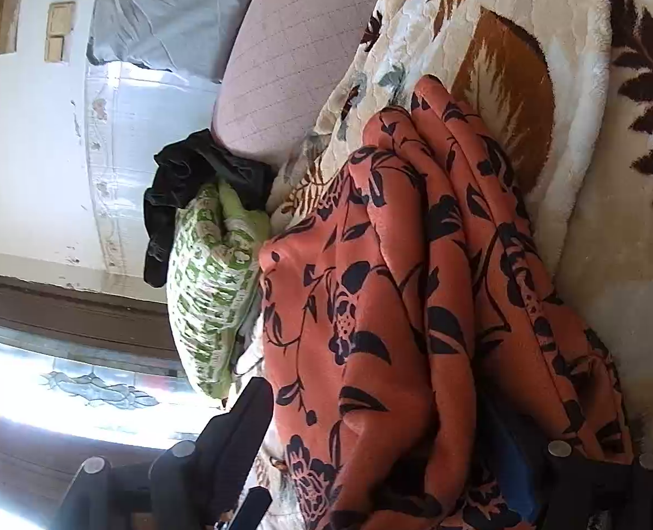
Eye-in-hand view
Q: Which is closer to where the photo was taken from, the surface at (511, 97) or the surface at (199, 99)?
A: the surface at (511, 97)
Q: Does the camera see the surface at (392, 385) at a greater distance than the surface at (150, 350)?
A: nope
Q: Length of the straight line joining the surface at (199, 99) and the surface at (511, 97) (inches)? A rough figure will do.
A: 30 inches
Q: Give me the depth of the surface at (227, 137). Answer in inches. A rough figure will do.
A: 21 inches
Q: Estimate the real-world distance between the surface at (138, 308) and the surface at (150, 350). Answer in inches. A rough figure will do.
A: 7 inches
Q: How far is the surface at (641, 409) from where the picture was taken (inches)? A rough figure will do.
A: 3 inches
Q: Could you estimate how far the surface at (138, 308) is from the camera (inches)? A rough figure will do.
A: 48 inches
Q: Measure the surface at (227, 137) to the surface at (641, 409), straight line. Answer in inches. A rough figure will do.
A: 24 inches
